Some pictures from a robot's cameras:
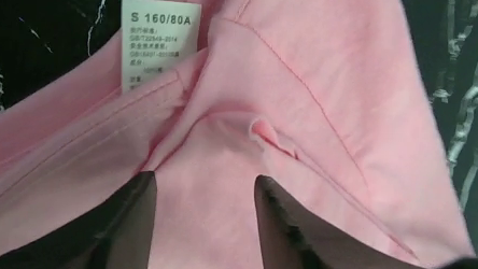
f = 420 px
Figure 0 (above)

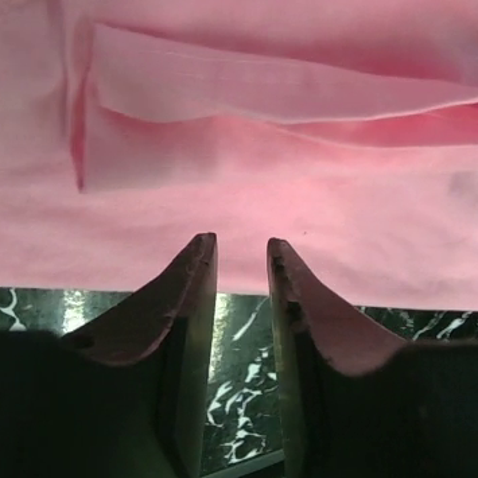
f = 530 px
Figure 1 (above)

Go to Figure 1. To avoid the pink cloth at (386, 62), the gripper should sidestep left.
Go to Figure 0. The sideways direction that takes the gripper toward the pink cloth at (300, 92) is right.
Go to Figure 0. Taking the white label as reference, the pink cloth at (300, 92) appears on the right side in the photo.
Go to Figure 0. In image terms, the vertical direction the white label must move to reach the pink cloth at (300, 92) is down.
